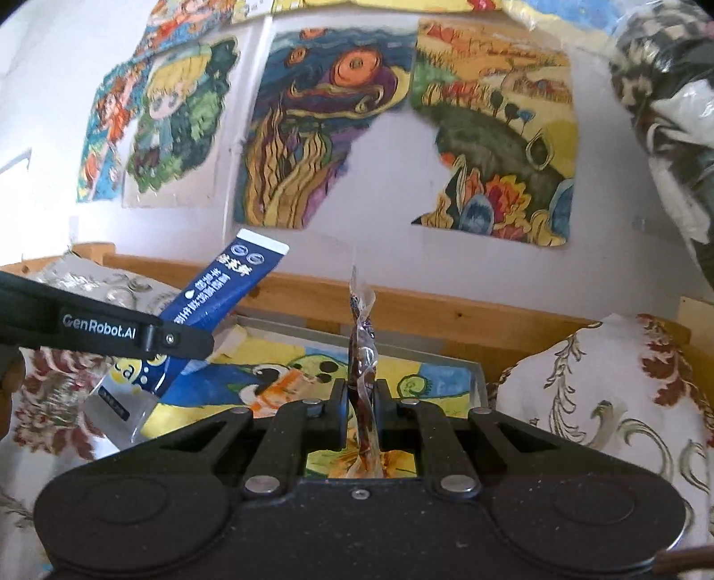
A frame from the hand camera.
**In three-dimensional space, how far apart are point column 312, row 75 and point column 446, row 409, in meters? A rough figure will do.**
About 0.53 meters apart.

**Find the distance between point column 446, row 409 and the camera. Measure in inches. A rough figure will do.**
I'd say 14 inches.

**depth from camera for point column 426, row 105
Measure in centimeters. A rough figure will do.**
Point column 426, row 105 sits about 42 centimeters away.

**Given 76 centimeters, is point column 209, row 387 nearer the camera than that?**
Yep

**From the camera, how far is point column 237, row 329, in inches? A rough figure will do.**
The camera is 18 inches from point column 237, row 329.

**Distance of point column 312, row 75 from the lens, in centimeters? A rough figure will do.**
That's 44 centimeters.

